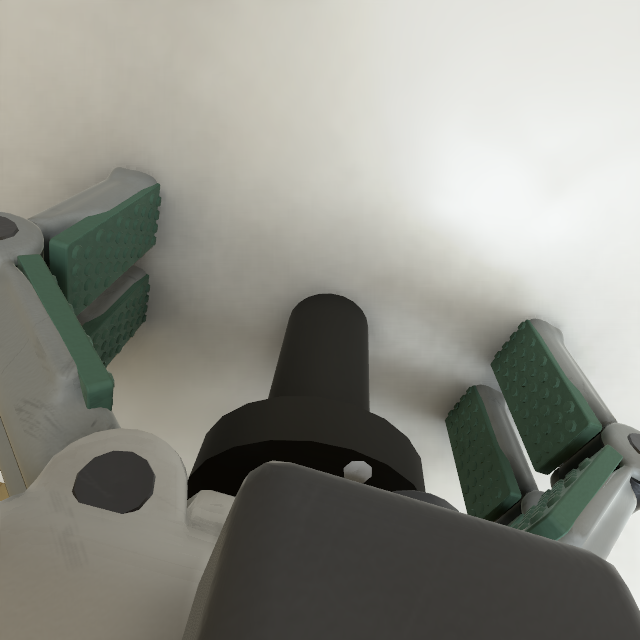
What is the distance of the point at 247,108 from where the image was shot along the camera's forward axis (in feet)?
0.324

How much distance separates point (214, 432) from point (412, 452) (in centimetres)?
3.8

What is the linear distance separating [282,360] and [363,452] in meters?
0.045

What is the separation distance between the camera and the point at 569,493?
2.83 inches

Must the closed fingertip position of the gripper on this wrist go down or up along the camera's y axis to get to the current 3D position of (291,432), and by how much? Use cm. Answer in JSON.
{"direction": "down", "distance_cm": 2.1}

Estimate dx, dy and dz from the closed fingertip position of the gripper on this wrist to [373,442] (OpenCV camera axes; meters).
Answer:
(0.007, 0.023, -0.066)

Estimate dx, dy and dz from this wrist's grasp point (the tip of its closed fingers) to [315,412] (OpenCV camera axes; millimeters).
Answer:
(-3, 18, -64)

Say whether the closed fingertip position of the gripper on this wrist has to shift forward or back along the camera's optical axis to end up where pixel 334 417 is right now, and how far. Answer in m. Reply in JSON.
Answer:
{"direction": "back", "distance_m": 0.064}

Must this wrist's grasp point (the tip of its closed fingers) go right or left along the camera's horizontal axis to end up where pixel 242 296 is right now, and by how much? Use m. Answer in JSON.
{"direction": "left", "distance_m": 0.027}

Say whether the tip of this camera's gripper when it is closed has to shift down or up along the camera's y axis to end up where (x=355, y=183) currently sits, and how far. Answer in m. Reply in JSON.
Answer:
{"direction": "up", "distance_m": 0.033}

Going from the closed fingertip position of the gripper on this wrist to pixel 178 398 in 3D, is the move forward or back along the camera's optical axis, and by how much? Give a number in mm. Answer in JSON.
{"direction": "forward", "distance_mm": 23}

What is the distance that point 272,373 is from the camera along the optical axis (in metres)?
0.147

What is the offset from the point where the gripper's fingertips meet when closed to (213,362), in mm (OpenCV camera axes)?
(-40, 17, 11)

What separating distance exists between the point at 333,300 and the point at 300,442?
0.062 m

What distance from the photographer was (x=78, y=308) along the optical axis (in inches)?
3.56

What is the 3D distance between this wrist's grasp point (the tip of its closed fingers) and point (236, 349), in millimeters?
34

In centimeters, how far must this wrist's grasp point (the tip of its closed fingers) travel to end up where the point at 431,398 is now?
5.0

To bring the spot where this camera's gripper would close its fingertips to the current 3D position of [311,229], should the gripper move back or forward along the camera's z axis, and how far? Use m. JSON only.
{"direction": "back", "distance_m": 0.021}

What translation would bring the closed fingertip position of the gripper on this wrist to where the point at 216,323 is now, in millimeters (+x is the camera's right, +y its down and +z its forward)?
(-37, 3, 1)

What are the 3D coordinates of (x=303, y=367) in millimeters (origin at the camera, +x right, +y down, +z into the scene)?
(-4, 11, 99)
